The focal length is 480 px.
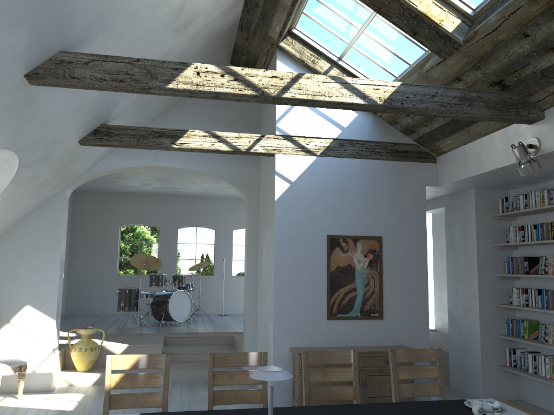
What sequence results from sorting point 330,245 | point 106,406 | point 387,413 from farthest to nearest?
point 330,245
point 106,406
point 387,413

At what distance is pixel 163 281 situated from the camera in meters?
9.59

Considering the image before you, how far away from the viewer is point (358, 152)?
6.27m

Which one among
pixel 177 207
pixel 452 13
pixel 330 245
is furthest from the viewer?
pixel 177 207

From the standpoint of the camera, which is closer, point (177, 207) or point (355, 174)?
point (355, 174)

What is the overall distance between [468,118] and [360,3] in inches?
66.6

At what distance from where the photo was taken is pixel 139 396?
140 inches

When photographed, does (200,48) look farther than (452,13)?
Yes

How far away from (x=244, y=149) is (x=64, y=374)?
4036 mm

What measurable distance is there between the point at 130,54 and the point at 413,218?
395 cm

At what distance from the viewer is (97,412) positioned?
549 centimetres

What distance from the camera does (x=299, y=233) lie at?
5969 mm

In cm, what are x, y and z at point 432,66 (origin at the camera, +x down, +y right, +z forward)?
(-143, 157, 486)

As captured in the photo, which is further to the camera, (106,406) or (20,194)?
(20,194)

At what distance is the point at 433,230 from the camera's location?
9.62 m

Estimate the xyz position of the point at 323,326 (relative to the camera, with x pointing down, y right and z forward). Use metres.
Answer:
(1.46, 0.57, 5.88)

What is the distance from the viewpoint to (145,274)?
11820 millimetres

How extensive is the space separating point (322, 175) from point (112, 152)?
307cm

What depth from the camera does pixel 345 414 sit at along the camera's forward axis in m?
3.05

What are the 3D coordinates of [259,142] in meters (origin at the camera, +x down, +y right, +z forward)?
(-0.82, -0.21, 6.02)

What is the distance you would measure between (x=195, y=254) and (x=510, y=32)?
9441mm

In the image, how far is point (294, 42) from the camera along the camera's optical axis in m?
6.14

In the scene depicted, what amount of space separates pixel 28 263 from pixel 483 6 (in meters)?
6.19
